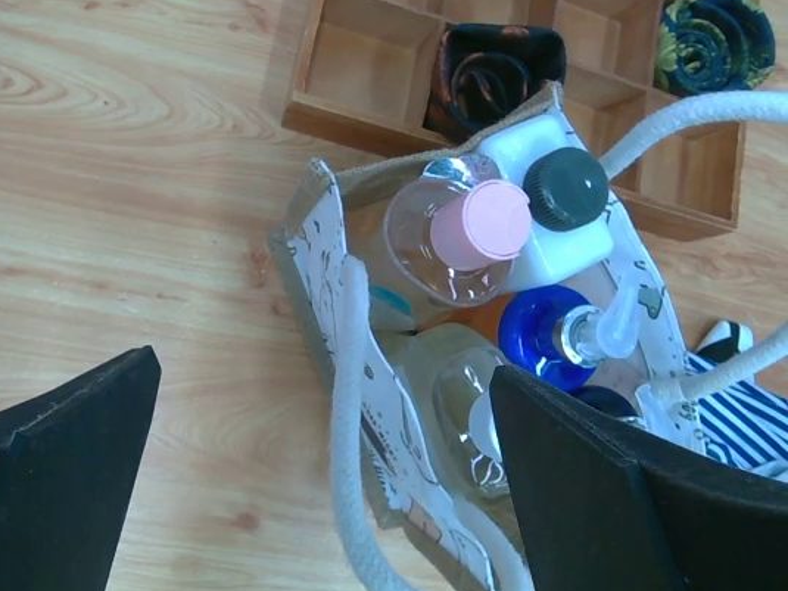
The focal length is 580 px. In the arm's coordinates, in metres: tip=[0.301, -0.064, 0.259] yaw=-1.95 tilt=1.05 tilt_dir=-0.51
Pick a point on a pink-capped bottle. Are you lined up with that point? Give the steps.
Pink-capped bottle: pixel (489, 221)
Spot straight below the gripper: (247, 381)
Gap right in the picture ≈ 0.069 m
Gap up in the picture ≈ 0.057 m
Picture right, in the arm's axes = (cos(yaw), sin(yaw)) = (cos(-1.95), sin(-1.95)) = (-0.370, -0.929)
Picture up, in the arm's axes = (-sin(yaw), cos(yaw)) = (0.929, -0.370)
Move = gap right * picture right + gap up * picture up = 0.069 * (-0.370, -0.929) + 0.057 * (0.929, -0.370) = (0.027, -0.085) m
New position = tip + move = (0.301, -0.064) + (0.027, -0.085) = (0.328, -0.149) m
Length of the move = sqrt(0.027^2 + (-0.085)^2) = 0.089 m
Lined up (within 0.02 m)? 0.089 >= 0.02, so no
